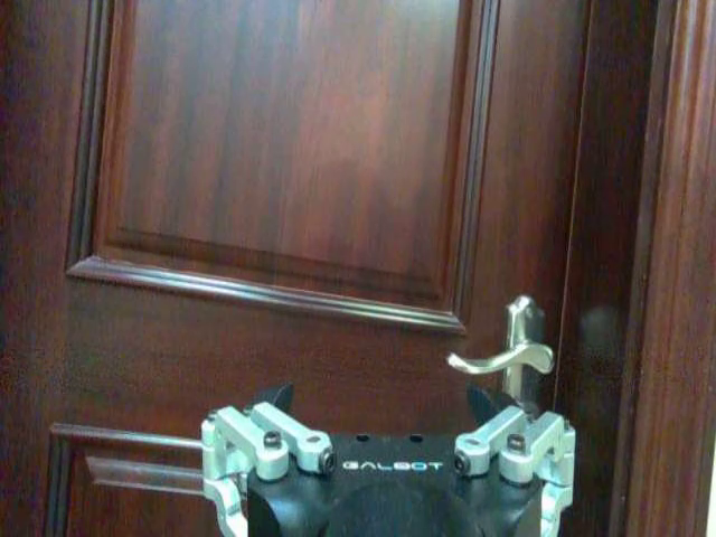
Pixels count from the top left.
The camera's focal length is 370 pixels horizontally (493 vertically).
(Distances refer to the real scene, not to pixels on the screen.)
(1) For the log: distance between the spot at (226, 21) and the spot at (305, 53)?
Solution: Approximately 0.093 m
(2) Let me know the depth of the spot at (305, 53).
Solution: Approximately 0.419 m
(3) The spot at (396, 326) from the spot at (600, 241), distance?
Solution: Approximately 0.236 m
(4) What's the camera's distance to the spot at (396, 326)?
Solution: Approximately 0.431 m
